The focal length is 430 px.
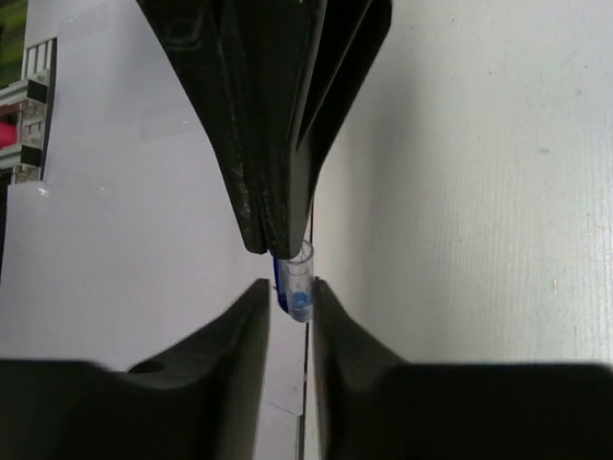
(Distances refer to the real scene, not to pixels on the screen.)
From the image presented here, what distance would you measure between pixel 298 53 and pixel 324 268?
339 millimetres

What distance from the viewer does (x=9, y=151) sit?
0.701 metres

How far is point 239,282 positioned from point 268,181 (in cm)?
36.7

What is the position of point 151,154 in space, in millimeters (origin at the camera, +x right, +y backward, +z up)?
(-201, -560, 97)

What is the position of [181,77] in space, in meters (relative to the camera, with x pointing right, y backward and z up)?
(-0.027, -0.092, 0.033)

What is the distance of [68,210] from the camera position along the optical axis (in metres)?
0.646

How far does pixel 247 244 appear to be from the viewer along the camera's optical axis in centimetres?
12.6

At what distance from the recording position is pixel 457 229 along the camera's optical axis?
355 mm

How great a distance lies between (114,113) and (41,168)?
19.2cm

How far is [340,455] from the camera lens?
55 millimetres

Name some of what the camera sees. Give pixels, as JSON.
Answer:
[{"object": "clear cap", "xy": [300, 277]}]

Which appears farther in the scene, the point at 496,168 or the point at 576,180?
the point at 496,168

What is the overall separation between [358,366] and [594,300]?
300 millimetres

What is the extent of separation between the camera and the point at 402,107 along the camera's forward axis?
393mm

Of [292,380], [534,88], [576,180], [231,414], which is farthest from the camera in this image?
[292,380]

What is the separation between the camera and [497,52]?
35.6 centimetres

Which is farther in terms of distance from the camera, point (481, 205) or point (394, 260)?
point (394, 260)

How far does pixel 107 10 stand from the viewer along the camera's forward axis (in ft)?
2.145
